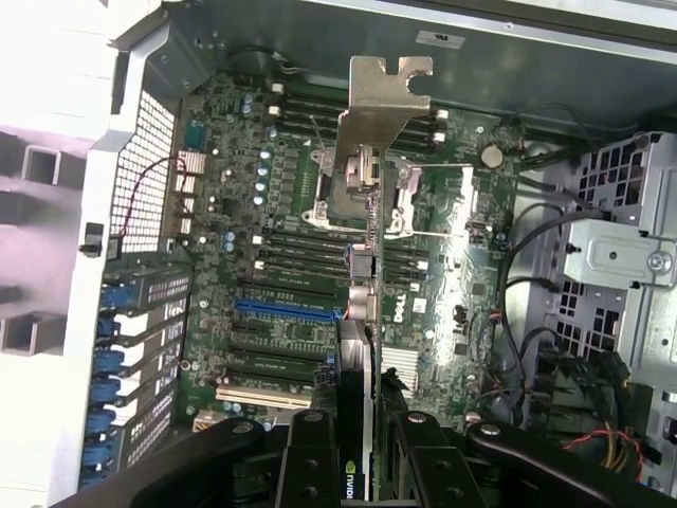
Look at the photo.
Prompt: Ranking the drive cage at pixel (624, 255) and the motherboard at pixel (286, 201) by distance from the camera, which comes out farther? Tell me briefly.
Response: I'd go with the motherboard.

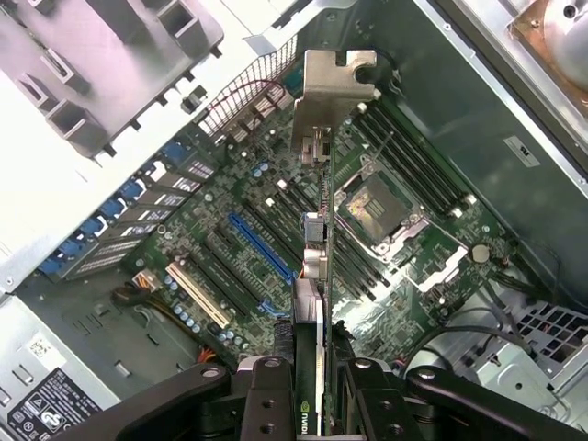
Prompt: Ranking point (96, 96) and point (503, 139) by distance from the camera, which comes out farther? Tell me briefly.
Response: I'd go with point (96, 96).

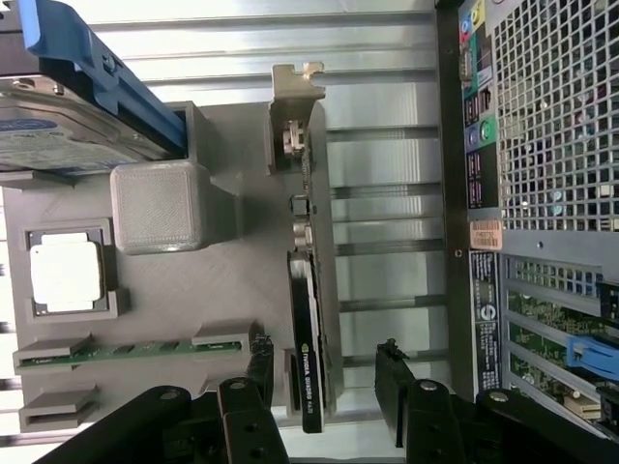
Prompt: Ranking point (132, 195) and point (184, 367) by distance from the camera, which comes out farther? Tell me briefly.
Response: I'd go with point (184, 367).

